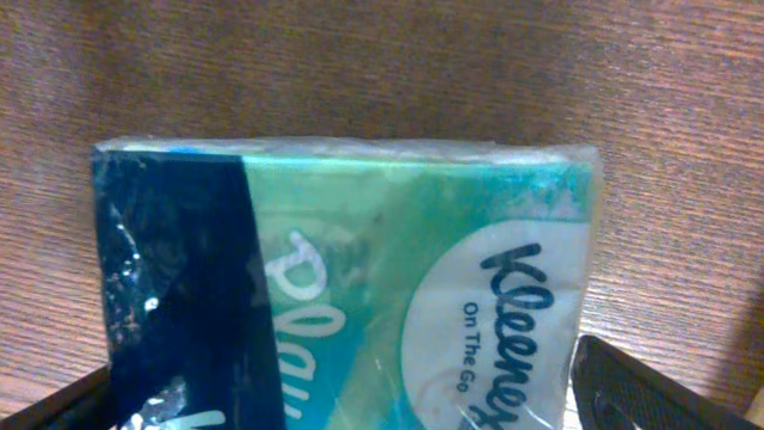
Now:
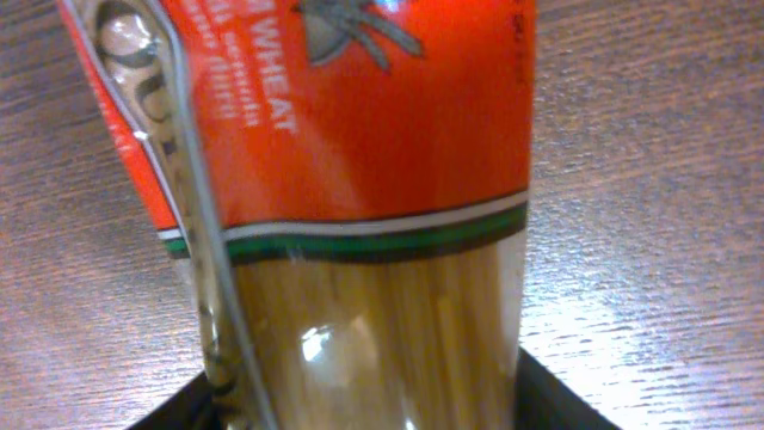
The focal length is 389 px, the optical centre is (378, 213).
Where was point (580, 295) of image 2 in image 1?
out of view
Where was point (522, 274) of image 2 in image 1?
out of view
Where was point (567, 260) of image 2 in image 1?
out of view
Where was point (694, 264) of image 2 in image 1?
out of view
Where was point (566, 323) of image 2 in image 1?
out of view
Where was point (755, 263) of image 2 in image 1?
out of view
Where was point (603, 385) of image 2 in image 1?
out of view
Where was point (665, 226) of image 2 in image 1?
out of view
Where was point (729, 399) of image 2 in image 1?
out of view
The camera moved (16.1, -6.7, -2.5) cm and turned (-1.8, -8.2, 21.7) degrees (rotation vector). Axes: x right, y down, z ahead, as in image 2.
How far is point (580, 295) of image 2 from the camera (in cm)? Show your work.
Same point in image 1: out of view, so can't triangulate
Depth by eye ≈ 9.5 cm
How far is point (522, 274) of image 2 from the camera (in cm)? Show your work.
Same point in image 1: out of view, so can't triangulate
Depth by eye ≈ 9.5 cm
